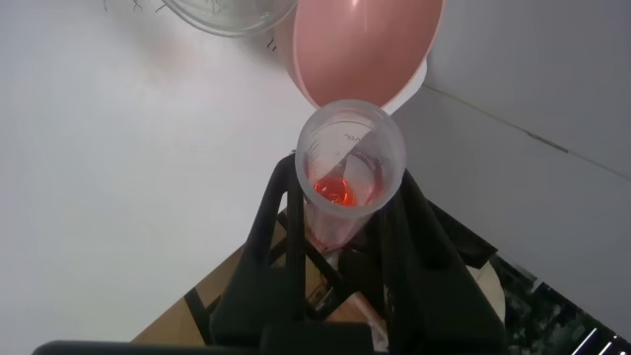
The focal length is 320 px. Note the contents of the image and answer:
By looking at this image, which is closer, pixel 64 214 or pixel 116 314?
pixel 64 214

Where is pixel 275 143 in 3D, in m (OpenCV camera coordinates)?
(-0.040, -0.039, 0.337)

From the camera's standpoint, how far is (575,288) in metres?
0.511

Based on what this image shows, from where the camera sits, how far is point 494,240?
628 mm

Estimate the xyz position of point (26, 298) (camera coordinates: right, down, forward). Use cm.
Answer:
(-24.1, 9.8, 26.5)

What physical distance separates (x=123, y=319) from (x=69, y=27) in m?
0.297

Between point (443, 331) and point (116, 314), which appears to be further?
point (116, 314)

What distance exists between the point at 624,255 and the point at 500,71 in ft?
0.893

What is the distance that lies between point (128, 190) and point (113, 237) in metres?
0.050

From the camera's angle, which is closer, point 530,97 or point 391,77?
point 391,77

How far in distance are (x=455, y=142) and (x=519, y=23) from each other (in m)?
0.229

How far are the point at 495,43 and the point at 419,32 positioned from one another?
0.323 ft

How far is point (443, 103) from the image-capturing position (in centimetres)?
45.1

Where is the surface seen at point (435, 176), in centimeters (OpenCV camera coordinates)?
(24.4, -1.0, 63.8)

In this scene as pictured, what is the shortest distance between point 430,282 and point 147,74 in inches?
9.18

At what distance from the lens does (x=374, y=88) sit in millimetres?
294

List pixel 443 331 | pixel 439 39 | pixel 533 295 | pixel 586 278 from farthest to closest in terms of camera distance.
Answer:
pixel 533 295
pixel 586 278
pixel 439 39
pixel 443 331

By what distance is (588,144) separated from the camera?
12.42 inches

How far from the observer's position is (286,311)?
0.238 ft

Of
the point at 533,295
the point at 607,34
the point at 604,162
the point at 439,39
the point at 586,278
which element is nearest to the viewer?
the point at 607,34

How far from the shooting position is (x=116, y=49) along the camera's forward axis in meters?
0.208

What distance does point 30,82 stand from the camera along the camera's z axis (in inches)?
7.51

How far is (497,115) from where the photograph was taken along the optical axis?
0.386m
